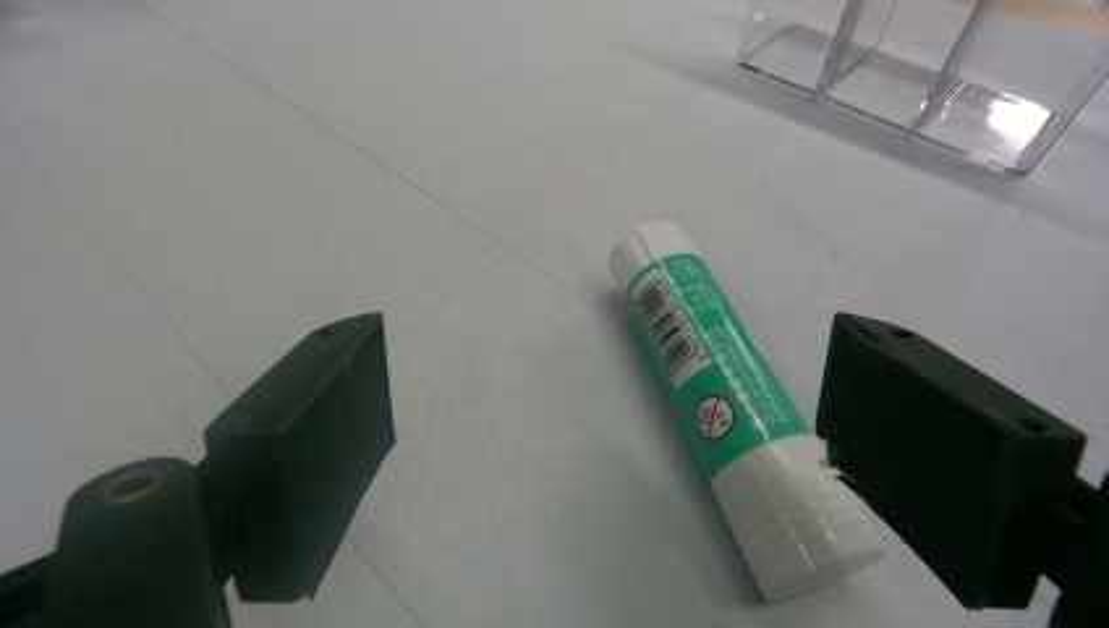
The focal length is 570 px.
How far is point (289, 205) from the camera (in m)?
0.208
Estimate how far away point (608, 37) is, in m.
0.287
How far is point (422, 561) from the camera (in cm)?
12.8
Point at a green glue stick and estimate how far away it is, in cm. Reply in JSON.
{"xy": [799, 519], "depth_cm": 11.2}
